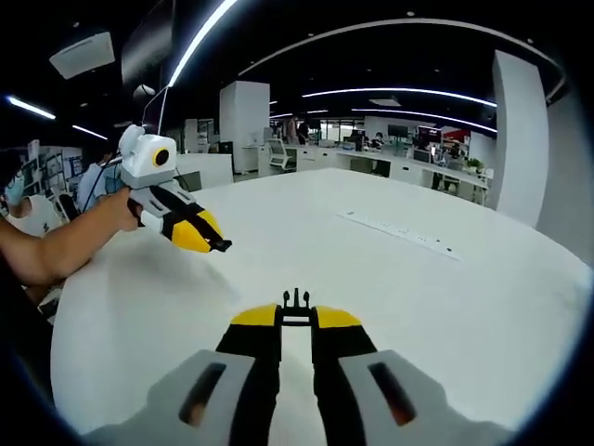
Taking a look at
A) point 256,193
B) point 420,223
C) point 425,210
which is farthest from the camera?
point 256,193

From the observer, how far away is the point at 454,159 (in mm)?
2449

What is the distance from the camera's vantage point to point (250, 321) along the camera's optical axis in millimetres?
86

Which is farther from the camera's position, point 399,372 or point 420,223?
point 420,223

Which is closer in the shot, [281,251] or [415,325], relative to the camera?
[415,325]

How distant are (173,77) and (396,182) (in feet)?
14.75

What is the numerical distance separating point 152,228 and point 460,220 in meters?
0.66

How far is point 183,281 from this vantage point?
0.21 meters

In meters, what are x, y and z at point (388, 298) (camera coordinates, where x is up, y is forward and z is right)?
(-0.089, 0.192, 0.105)

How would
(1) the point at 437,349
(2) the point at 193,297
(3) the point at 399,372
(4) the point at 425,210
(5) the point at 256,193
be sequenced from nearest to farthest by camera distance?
(3) the point at 399,372 < (1) the point at 437,349 < (2) the point at 193,297 < (4) the point at 425,210 < (5) the point at 256,193

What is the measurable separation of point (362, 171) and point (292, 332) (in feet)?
9.98

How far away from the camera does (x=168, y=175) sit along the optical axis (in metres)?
0.23

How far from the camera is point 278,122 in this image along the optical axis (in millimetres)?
5042

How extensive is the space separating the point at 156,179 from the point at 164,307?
0.17 meters

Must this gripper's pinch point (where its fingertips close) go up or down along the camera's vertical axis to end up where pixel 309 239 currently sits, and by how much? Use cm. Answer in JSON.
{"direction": "up", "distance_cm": 2.5}

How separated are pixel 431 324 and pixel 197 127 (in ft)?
20.99

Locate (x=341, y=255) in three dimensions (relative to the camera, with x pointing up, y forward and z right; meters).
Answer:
(-0.050, 0.278, 0.066)

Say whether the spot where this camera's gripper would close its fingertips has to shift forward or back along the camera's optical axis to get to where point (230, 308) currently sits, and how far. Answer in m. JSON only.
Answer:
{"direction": "forward", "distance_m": 0.055}

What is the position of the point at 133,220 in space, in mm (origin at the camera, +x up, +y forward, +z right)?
(0, 209, -236)

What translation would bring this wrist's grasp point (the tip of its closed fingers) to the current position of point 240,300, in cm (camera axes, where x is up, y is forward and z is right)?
(-3.2, 6.6, -7.1)

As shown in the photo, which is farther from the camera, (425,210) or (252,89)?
(252,89)

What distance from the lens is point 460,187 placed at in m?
2.72

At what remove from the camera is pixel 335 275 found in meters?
0.24

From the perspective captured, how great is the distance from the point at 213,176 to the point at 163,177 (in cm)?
195.3

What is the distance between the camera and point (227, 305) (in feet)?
0.61

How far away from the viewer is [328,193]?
57.5 cm

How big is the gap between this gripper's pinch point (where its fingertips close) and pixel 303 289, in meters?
0.09
